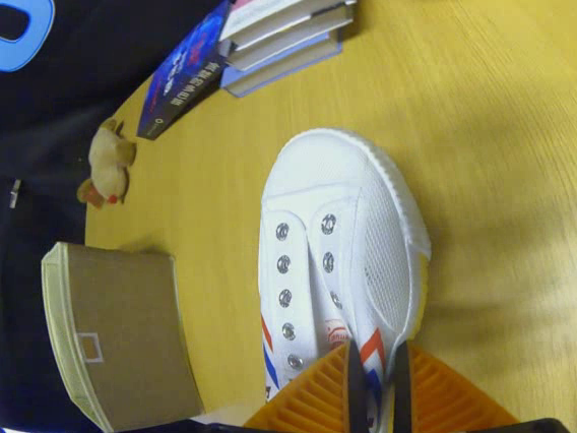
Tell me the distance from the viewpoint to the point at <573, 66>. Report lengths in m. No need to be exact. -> The point at <573, 66> sits about 0.17 m away.
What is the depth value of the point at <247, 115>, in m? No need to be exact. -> Maybe 0.41 m.
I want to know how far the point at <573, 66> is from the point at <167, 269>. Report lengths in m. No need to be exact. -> I'd say 0.53 m.
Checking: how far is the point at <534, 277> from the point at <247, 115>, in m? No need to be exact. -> Around 0.38 m, point to point.
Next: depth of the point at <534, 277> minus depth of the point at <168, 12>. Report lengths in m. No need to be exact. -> About -0.38 m.
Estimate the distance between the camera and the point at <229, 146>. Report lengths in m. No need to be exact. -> 0.42 m, roughly.
